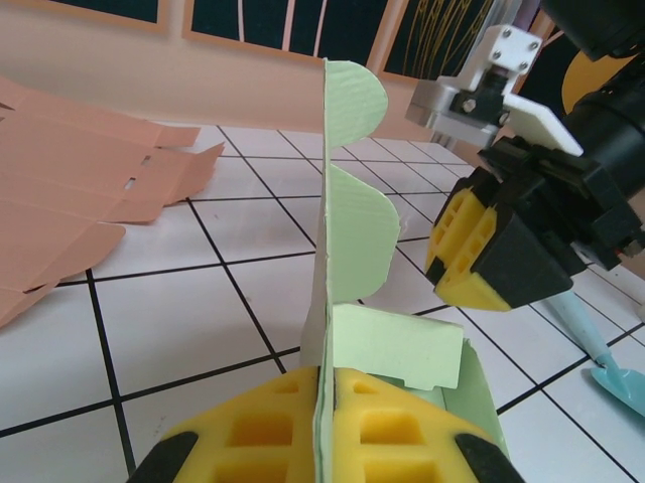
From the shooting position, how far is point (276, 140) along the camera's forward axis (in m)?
0.600

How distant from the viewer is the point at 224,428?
66 mm

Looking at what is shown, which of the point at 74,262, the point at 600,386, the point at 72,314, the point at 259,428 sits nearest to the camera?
the point at 259,428

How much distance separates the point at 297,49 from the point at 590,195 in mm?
539

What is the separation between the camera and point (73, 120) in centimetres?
43.1

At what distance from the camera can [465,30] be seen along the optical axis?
2.511ft

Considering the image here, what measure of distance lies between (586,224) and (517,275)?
1.58 inches

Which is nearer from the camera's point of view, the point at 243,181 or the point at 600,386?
the point at 600,386

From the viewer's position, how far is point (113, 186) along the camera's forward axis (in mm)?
376

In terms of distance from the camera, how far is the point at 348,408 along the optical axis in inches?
2.83

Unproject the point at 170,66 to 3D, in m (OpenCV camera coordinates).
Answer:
(-0.203, -0.239, 0.535)

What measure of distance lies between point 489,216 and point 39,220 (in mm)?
327

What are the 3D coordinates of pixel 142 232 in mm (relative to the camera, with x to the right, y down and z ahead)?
(-152, -9, 340)

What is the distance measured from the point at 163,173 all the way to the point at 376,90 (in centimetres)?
31.4

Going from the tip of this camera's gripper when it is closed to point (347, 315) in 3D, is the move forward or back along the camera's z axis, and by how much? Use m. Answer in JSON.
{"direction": "forward", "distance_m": 0.147}

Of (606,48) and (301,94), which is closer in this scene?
(606,48)

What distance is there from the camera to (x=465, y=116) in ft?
0.628

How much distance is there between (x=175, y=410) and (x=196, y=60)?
0.483 meters

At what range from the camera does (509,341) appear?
0.366 m

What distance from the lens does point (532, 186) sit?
0.197m

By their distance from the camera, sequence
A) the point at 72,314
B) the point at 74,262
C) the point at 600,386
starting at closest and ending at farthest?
the point at 72,314 < the point at 74,262 < the point at 600,386

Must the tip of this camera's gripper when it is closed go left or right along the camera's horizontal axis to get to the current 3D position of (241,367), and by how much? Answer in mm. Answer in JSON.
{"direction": "left", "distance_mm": 53}

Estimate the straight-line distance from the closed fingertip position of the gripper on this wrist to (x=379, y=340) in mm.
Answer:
158

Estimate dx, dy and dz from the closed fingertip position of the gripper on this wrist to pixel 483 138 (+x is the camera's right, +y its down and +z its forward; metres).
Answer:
(0.079, -0.086, 0.102)

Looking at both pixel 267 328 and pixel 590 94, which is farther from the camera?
pixel 267 328

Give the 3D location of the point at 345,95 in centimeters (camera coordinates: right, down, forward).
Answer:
(0.9, -5.6, 14.9)

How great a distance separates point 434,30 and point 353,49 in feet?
0.593
